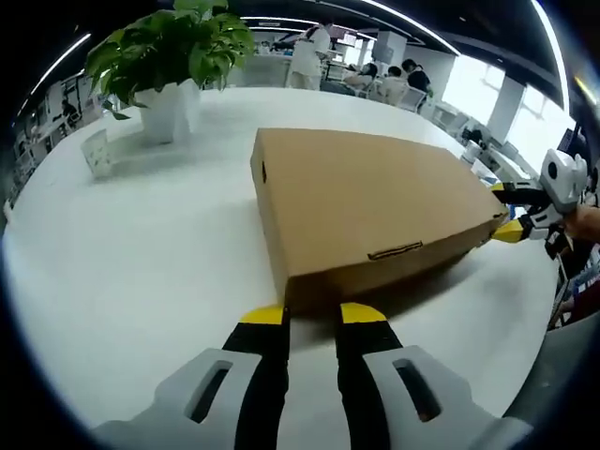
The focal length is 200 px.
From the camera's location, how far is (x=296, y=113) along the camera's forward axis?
19.46 inches

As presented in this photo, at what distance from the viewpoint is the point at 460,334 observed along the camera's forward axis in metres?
0.14

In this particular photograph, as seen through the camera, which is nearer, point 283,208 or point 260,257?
point 283,208

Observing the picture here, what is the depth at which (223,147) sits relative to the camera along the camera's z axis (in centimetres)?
31.7

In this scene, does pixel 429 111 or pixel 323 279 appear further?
pixel 429 111

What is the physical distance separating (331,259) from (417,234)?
0.06 metres

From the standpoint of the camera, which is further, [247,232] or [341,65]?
[341,65]

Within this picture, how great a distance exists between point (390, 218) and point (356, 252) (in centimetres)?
3.8

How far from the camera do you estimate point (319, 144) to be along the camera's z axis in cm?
16.1

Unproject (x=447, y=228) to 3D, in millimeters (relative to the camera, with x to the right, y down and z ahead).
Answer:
(104, 8, 123)

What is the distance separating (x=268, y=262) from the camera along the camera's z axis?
182 millimetres

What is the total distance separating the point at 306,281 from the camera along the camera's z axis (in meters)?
0.09

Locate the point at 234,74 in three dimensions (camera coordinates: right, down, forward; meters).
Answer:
(-0.635, -1.220, 1.285)

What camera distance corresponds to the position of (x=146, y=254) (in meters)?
0.16

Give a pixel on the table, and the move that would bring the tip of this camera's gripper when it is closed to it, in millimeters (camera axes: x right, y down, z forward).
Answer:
(141, 244), offset (-187, -21, 38)

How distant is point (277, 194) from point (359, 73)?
3.21 m

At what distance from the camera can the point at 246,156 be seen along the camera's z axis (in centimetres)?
30.4

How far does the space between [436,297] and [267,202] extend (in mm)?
202
